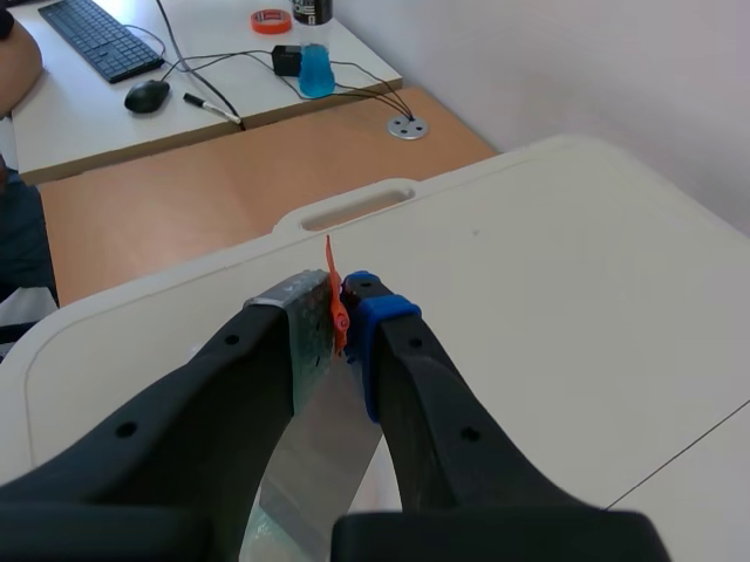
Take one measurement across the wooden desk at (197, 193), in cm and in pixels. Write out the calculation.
Actual span ≈ 70.4 cm
Opposite edges: (50, 245), (445, 108)
Span in pixels = √((445 - 50)² + (245 - 108)²) = 418 px
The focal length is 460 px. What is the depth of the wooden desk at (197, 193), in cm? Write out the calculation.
Depth = focal length · actual span / span in pixels = 460 · 70.4 / 418 = 77.5 cm
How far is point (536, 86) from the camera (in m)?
0.69
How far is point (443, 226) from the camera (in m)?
0.38
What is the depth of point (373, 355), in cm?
10.4
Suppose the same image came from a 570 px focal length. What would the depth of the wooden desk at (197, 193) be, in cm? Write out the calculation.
Depth = focal length · actual span / span in pixels = 570 · 70.4 / 418 = 96.0 cm
